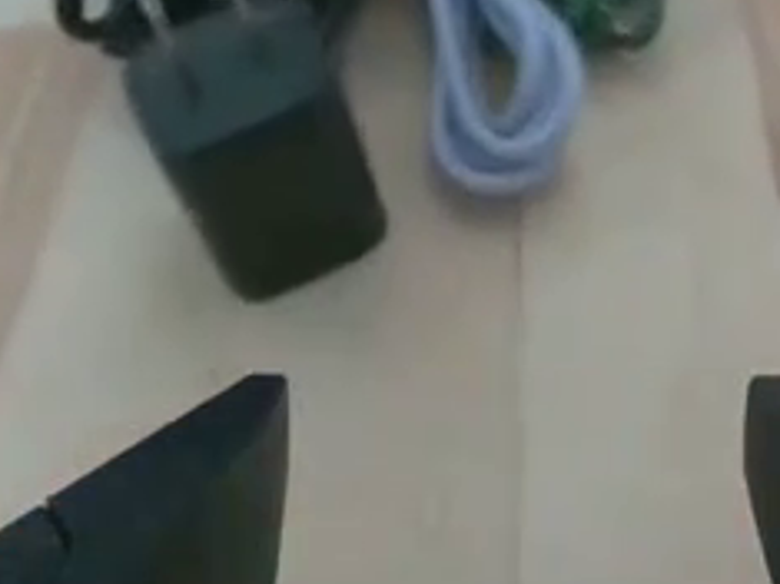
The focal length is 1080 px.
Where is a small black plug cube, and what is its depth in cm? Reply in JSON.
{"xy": [257, 137], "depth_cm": 16.5}
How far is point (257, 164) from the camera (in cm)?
16.8
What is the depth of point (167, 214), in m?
0.21
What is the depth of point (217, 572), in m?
0.08
